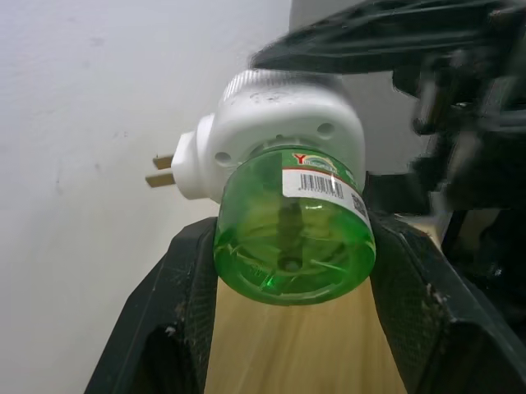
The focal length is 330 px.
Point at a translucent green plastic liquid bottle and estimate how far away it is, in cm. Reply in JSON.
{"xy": [294, 245], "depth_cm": 8.0}
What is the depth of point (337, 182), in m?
0.083
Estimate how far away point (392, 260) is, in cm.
7.5
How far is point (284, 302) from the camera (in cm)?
9.2
